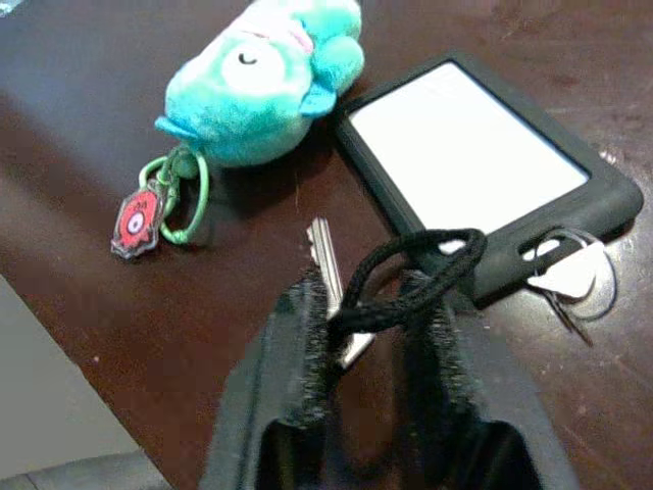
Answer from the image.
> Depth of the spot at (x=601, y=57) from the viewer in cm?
The spot at (x=601, y=57) appears at a camera distance of 15.7 cm.
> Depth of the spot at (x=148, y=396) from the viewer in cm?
The distance from the camera to the spot at (x=148, y=396) is 13.6 cm.
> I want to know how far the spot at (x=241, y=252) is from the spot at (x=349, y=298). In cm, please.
Straight-line distance, the spot at (x=241, y=252) to the spot at (x=349, y=298): 6.8 cm.
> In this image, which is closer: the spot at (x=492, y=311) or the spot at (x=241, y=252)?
Of the spot at (x=492, y=311) and the spot at (x=241, y=252), the camera is closer to the spot at (x=492, y=311).
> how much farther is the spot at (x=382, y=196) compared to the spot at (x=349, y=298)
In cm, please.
The spot at (x=382, y=196) is more remote from the camera than the spot at (x=349, y=298) by 4.2 cm.
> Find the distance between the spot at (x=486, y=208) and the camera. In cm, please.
Judging by eye, the spot at (x=486, y=208) is 12.6 cm from the camera.
